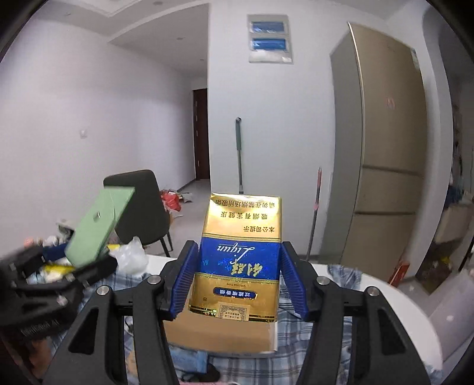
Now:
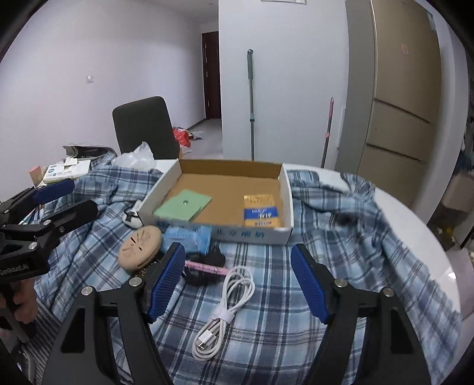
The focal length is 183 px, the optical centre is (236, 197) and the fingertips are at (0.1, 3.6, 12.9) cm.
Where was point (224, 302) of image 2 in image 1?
out of view
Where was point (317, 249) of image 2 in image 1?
[298, 360]
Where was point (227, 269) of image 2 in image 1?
[222, 382]
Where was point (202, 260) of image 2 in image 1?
[201, 379]
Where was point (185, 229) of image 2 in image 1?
[184, 353]
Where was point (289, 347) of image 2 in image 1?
out of view
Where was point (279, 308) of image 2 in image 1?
out of view
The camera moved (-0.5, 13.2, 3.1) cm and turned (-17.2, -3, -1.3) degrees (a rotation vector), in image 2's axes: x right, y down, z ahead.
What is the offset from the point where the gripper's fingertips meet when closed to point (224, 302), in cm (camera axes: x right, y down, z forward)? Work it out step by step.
Same point in image 1: out of view, so can't triangulate
Depth by eye ≈ 17.5 cm
Right of the camera ≈ -1.2 cm
Down from the camera ≈ 11.4 cm
Offset = (right, down, depth) - fingertips = (-1.2, 11.4, 17.5) - (0.1, 3.6, 12.9) = (-1.3, 7.8, 4.6) cm
Between the fingers? no
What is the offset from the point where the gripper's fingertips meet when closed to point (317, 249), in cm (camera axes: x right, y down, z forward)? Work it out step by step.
Same point in image 1: (298, 360)
Lens distortion: too large to triangulate
Depth by eye ≈ 23.6 cm
Right of the camera ≈ 11.7 cm
Down from the camera ≈ 7.4 cm
Offset = (right, down, depth) - fingertips = (11.7, 7.4, 23.6) - (0.1, 3.6, 12.9) = (11.6, 3.8, 10.7) cm
Between the fingers? no
